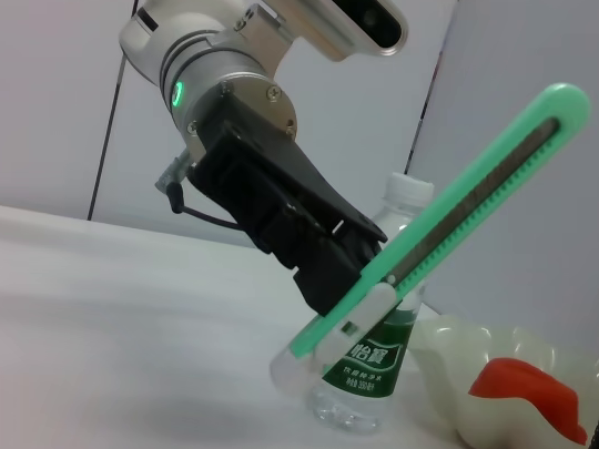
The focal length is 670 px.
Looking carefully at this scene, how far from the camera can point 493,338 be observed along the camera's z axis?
2.012 feet

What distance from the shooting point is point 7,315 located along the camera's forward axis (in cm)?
49.8

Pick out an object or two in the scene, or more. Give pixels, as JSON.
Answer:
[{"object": "fruit plate", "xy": [479, 360]}]

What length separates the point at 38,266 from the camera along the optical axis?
0.61 m

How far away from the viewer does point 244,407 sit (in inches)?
17.98

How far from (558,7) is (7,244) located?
0.62 meters

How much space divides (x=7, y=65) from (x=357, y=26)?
0.54 metres

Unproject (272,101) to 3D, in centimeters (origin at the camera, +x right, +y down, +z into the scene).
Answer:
(-1.5, -6.7, 36.2)

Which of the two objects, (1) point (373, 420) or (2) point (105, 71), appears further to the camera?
(2) point (105, 71)

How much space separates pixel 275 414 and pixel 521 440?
0.16 meters

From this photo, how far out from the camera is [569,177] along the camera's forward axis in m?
0.68

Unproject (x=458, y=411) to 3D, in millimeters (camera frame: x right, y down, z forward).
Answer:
(111, 130, 467)

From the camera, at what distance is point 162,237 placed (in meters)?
0.82

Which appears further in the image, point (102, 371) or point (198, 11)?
point (102, 371)

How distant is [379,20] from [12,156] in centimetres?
56.9

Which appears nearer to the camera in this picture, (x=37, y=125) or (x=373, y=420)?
(x=373, y=420)

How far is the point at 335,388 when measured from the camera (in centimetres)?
45.7

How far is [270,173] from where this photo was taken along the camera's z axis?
29.2 centimetres
